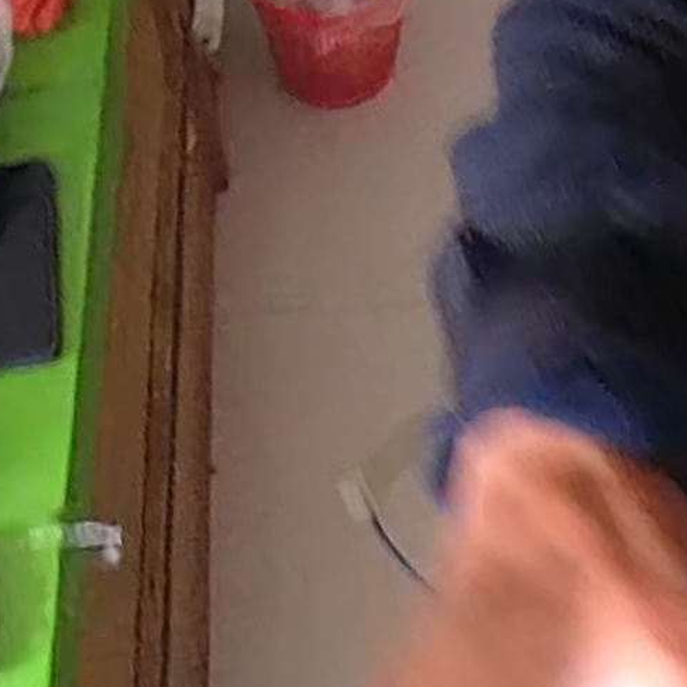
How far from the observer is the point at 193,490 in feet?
3.368

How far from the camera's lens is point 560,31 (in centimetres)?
28.0

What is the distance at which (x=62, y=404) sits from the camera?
664mm

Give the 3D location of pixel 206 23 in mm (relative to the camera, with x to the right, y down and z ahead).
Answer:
(-184, -432, 1315)

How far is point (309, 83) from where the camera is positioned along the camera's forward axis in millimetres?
1526

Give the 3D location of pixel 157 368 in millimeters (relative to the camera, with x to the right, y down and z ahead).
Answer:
(-186, 24, 1000)

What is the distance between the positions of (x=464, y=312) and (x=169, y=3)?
1025 millimetres

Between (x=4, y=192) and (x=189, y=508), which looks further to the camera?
(x=189, y=508)

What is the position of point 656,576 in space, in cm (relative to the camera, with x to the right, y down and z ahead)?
(4.9, 3.6, 15.8)

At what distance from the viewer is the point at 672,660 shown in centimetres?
14.5

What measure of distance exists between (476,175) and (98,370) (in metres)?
0.748

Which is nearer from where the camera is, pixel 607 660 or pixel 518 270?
pixel 607 660

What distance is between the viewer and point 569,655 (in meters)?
0.156

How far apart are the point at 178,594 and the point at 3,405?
0.391 m

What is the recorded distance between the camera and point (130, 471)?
0.972 m

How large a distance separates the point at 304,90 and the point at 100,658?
94.3 cm

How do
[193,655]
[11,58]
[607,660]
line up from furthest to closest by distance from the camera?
[193,655]
[11,58]
[607,660]

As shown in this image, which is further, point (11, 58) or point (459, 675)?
point (11, 58)

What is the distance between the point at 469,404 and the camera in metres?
0.230

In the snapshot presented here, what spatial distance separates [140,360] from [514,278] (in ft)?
2.580

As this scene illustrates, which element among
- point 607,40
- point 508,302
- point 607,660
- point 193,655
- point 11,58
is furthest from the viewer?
point 193,655

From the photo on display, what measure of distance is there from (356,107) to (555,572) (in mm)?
1509

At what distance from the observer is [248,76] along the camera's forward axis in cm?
145.6
